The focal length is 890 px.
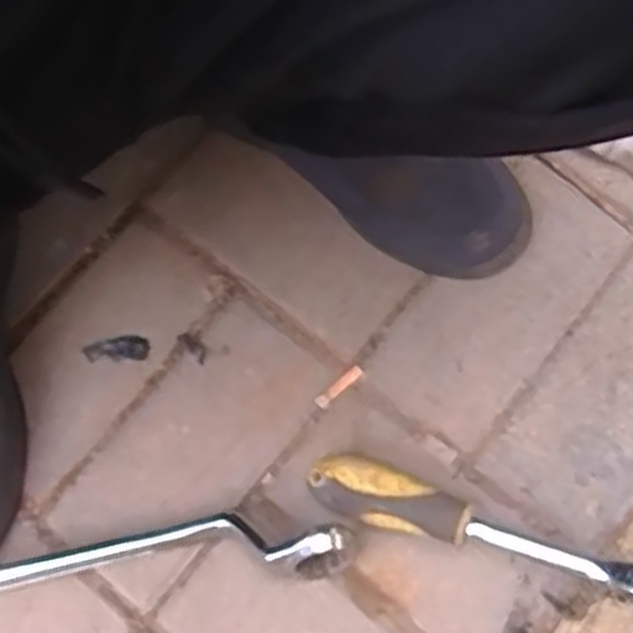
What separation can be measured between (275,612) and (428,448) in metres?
0.137

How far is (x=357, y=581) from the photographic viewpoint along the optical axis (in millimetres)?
558

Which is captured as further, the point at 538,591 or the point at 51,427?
the point at 51,427

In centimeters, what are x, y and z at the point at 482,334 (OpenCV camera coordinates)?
(11.1, 1.2, 58.4)

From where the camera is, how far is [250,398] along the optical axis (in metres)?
0.607

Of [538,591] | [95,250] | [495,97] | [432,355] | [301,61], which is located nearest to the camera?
[495,97]

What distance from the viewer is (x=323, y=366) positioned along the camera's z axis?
0.601 meters

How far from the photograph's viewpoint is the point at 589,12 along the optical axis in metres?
0.244

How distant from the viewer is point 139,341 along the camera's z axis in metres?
0.632

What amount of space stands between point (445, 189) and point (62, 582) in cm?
34.6

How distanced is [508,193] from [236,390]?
8.77 inches

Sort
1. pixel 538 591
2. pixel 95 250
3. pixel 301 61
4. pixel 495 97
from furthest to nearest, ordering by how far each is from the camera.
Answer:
pixel 95 250 → pixel 538 591 → pixel 301 61 → pixel 495 97

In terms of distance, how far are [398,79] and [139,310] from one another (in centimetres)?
36.6

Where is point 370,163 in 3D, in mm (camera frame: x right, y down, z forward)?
(35, -98, 573)

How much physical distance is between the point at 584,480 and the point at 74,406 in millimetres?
339

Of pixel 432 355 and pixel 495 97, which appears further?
pixel 432 355

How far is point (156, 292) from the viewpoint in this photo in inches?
25.20

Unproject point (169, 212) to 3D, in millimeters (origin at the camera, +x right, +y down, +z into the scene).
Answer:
(-102, -75, 655)

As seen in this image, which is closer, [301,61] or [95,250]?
[301,61]

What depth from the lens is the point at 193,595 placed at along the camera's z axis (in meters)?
0.577

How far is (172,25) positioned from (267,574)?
13.69 inches

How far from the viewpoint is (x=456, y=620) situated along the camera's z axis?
54.0 centimetres

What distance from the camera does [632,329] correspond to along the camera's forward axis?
22.13 inches
